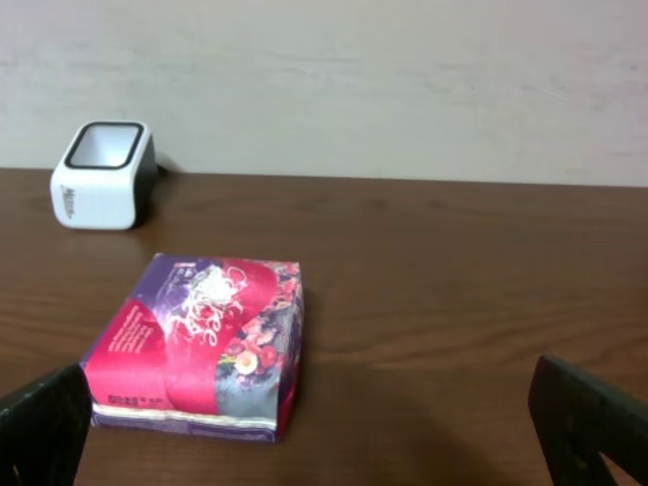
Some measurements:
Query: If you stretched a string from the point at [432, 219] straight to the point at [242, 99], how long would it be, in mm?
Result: 274
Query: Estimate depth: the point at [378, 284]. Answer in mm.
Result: 395
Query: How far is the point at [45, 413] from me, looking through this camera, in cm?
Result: 7.5
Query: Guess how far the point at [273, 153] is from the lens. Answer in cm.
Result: 57.8
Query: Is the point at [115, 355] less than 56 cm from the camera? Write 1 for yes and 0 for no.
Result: 1
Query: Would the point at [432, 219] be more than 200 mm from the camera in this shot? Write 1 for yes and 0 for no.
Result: 1
